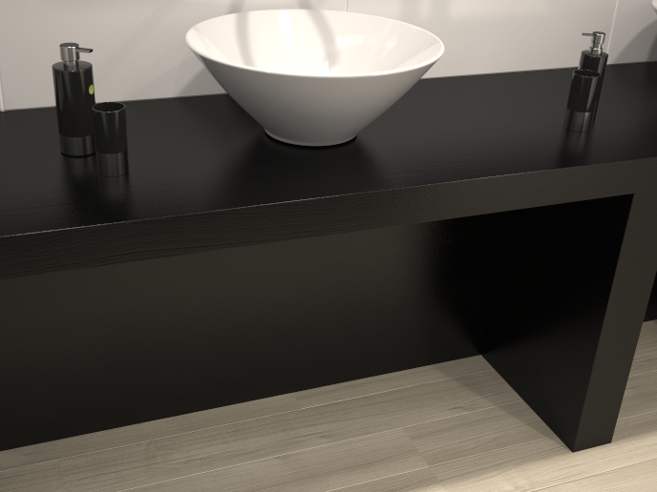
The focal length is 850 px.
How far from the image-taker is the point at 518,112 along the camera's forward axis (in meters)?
2.12

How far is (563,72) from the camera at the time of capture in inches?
97.0

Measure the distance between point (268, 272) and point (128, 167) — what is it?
0.64 meters

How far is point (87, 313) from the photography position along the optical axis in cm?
207

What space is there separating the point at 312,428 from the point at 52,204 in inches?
42.2

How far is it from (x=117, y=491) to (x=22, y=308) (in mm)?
504

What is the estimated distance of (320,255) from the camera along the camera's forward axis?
2258mm

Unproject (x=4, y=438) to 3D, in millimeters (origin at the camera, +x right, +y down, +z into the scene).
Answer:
(-829, 492, 2147)

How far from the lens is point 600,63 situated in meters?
2.03

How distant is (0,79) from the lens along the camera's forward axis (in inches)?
75.9

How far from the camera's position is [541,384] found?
7.78ft

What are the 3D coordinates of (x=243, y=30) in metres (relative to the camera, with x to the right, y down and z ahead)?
(-0.20, -0.51, 2.00)

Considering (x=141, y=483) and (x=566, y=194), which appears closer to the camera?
(x=566, y=194)

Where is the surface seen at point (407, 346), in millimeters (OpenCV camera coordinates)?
(234, 300, 2529)

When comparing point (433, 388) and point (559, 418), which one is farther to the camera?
point (433, 388)

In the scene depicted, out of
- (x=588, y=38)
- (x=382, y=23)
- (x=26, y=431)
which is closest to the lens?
(x=382, y=23)

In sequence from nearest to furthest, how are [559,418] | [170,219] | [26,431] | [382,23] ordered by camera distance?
[170,219] → [382,23] → [26,431] → [559,418]

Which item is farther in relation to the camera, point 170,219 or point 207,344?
point 207,344

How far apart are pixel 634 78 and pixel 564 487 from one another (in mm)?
1162

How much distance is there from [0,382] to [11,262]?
754mm

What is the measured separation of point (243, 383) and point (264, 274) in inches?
13.7

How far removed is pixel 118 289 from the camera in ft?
6.81

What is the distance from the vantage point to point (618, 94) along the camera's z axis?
230cm
